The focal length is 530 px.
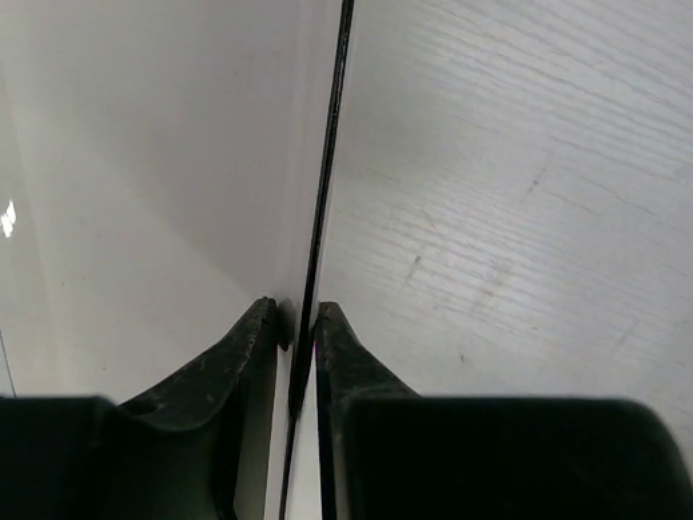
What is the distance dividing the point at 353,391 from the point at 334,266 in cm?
12.2

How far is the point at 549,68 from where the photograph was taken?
6.54 inches

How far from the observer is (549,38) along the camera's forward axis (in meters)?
0.162

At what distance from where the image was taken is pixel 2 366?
0.790 feet

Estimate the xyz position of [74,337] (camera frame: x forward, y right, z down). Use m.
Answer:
(0.229, -0.123, 0.035)

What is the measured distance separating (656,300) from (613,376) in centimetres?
3.7

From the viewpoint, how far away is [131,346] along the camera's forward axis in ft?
0.750

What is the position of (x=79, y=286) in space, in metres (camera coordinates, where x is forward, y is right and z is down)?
(0.216, -0.113, 0.011)

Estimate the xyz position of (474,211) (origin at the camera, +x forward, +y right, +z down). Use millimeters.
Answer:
(189, 45, -17)

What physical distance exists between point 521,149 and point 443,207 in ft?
0.106

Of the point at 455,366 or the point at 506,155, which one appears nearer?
the point at 506,155

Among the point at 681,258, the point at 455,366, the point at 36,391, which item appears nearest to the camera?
the point at 681,258

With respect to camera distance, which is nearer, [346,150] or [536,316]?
[346,150]

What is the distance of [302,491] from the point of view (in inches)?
10.18

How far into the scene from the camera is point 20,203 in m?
0.200

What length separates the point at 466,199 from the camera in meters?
0.187

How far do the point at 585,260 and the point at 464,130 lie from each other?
0.218ft

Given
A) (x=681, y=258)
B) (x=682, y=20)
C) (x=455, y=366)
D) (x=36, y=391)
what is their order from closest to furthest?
(x=682, y=20) < (x=681, y=258) < (x=455, y=366) < (x=36, y=391)

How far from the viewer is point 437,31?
0.164m

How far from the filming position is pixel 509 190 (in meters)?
0.185

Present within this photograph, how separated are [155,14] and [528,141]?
0.130 metres

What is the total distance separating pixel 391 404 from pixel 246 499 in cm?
6.2

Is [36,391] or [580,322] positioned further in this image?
[36,391]
